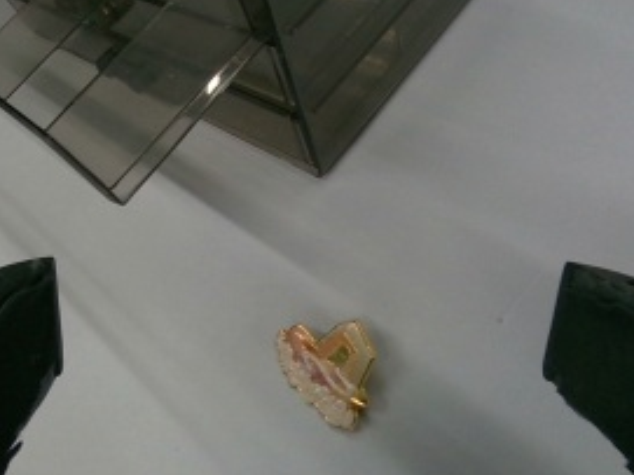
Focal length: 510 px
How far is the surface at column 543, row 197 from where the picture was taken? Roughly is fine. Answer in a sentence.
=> From the viewpoint of this photo, the surface at column 543, row 197 is 19 centimetres away.
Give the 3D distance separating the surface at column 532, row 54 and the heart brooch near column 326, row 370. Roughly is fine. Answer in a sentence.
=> The distance separating the surface at column 532, row 54 and the heart brooch near column 326, row 370 is roughly 15 centimetres.
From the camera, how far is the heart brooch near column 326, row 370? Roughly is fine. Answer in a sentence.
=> The range from the camera to the heart brooch near column 326, row 370 is 16 centimetres.
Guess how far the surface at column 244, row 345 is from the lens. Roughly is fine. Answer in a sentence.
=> The distance from the camera to the surface at column 244, row 345 comes out to 18 centimetres.
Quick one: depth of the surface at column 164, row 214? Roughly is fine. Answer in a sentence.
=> The surface at column 164, row 214 appears at a camera distance of 22 centimetres.
